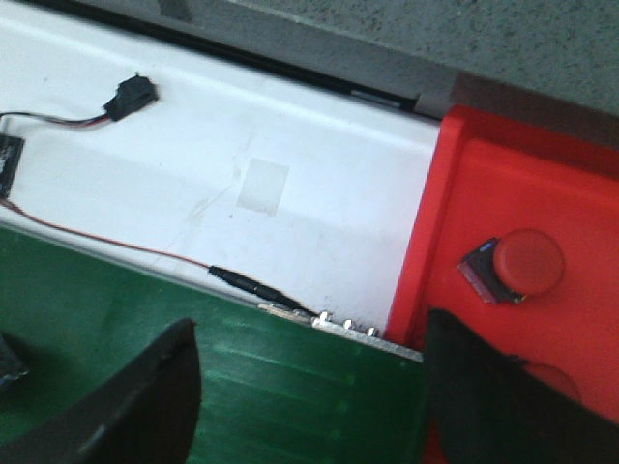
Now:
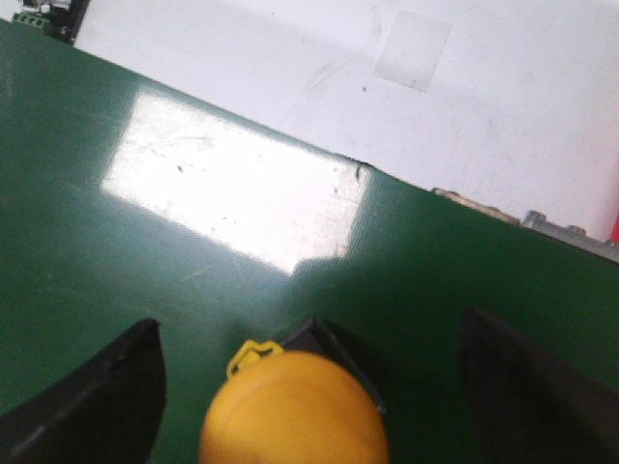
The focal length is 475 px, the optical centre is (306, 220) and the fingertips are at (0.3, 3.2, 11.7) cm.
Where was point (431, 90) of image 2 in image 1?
[278, 214]
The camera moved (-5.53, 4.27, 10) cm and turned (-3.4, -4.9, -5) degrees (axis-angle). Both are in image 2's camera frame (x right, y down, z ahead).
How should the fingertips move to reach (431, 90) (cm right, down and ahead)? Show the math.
Same point in image 1: (278, 214)
Lens distortion: small
With the camera's turn undone = (278, 214) rotated by (3.4, 4.9, 5) degrees = (320, 185)
Parallax in x = 320 - 431 = -111 px
Pixels from centre = 320 - 306 = 14 px
Depth = (focal length * move right - pixels from centre * move ahead) / parallax = (475 * (-5.53) - 14 * 10) / (-111) = (-2626.75 - 140) / (-111) = -2766.75 / (-111) = 24.9 cm
Right of the camera = (x - centre x) * depth / focal length = (431 - 306) * 24.9 / 475 = 6.6 cm
Down from the camera = (y - centre y) * depth / focal length = (90 - 220) * 24.9 / 475 = -6.8 cm
Offset = (right, down, depth) - fingertips = (6.6, -6.8, 24.9) - (0.3, 3.2, 11.7) = (6.3, -10.0, 13.2) cm
Between the fingers? no
